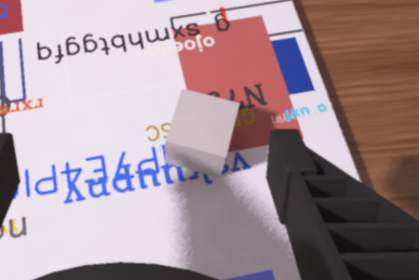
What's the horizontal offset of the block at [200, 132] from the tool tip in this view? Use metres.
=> Right 0.021 meters
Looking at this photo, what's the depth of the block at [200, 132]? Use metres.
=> Approximately 0.205 meters
